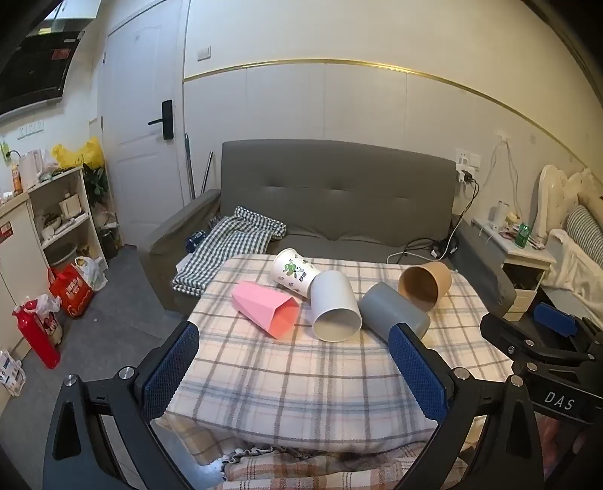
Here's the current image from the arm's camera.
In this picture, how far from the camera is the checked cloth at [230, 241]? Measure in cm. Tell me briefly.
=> I'd estimate 90.5 cm.
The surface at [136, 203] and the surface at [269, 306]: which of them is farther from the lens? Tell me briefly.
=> The surface at [136, 203], by depth.
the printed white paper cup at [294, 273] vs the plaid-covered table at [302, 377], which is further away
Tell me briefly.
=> The printed white paper cup is further away.
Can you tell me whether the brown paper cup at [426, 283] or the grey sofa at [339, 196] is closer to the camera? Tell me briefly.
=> The brown paper cup, I think.
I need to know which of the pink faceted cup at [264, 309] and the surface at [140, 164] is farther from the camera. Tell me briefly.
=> That would be the surface at [140, 164].
